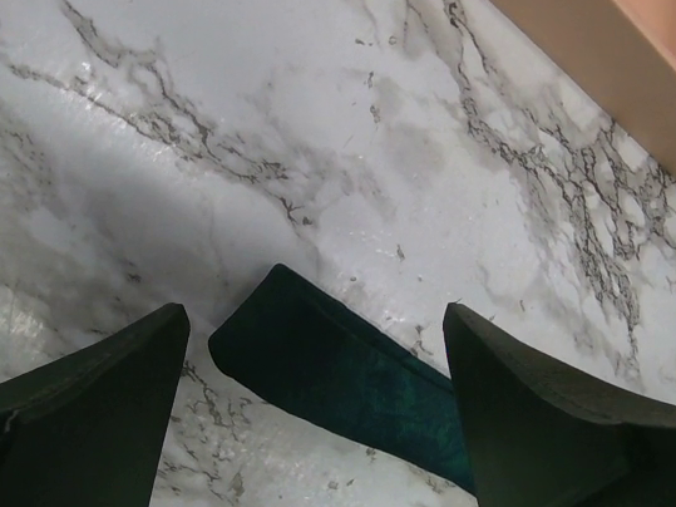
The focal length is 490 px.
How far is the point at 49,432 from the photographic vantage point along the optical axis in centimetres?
7.8

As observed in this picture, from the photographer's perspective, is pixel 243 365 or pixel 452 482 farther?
pixel 452 482

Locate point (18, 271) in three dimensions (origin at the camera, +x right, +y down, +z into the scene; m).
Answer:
(-0.095, 0.005, 0.144)

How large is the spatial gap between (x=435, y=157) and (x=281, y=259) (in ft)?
0.244

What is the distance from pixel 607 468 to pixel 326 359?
0.428 ft

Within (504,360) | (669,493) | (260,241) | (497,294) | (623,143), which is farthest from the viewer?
(623,143)

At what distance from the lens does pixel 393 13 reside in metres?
0.183

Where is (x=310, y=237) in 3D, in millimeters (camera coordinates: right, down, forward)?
(-10, -6, 180)

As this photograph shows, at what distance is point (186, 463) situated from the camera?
171 millimetres

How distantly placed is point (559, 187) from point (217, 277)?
158mm

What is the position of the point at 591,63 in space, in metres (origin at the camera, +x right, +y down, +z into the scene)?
(0.106, -0.080, 0.204)

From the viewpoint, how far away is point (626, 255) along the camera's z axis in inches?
9.73

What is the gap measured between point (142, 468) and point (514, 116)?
0.189 meters

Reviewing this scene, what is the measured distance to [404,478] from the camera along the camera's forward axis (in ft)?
0.683

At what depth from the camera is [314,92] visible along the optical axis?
6.84 inches

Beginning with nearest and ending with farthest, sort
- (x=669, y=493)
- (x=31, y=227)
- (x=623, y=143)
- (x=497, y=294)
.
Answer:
(x=669, y=493), (x=31, y=227), (x=497, y=294), (x=623, y=143)

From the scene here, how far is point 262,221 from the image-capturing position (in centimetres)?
17.2

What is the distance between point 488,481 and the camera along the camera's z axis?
0.110m

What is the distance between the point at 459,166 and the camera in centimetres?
20.2

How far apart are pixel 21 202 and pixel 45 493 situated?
0.097 metres

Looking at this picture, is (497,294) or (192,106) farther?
(497,294)

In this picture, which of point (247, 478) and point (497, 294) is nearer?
point (247, 478)

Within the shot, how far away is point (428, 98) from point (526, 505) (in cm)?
14.8
